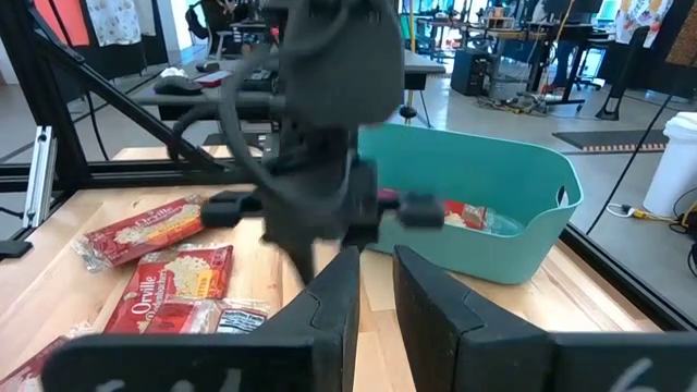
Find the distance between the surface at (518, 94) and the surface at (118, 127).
Approximately 4.07 meters.
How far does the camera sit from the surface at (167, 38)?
About 4.76 meters.
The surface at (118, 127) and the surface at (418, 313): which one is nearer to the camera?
Going with the surface at (418, 313).
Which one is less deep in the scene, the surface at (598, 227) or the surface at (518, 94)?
Pretty sure it's the surface at (598, 227).
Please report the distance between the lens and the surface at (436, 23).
Roughly 4.57 meters from the viewpoint.
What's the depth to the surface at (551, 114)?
Its depth is about 3.83 meters.
